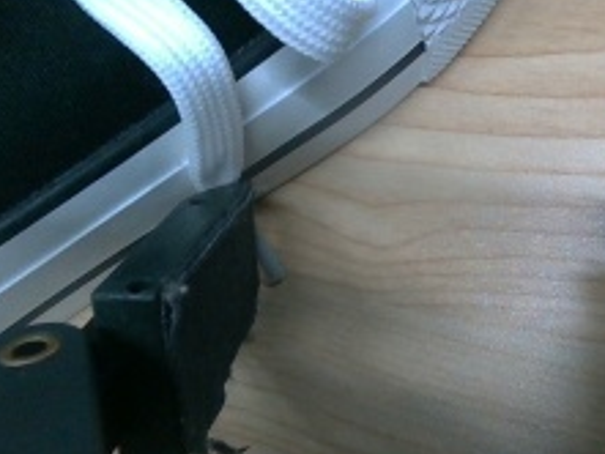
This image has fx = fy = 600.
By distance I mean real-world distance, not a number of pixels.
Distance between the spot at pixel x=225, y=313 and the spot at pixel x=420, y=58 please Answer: Approx. 7 cm.
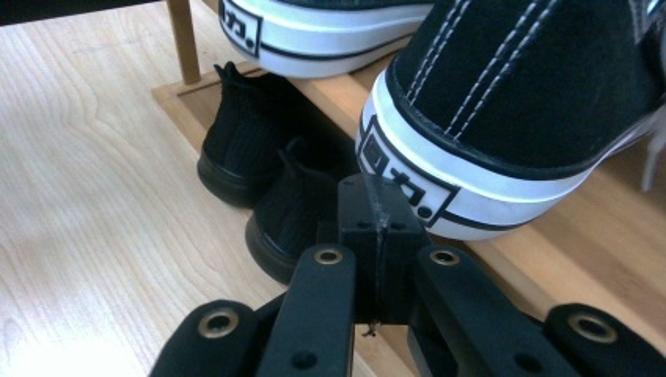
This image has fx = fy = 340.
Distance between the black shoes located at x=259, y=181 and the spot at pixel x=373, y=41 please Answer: Approx. 17 cm.
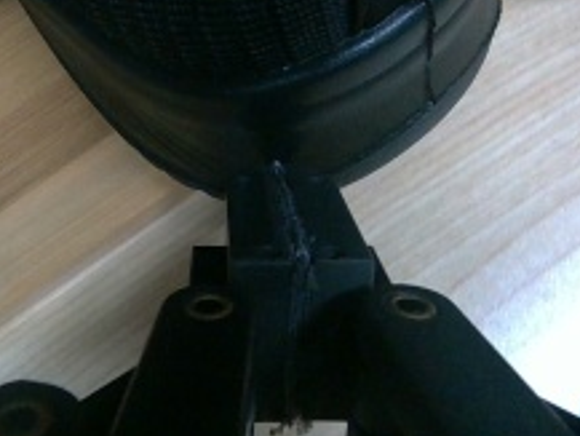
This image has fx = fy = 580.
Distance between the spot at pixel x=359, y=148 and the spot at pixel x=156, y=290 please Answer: Approx. 6 cm.
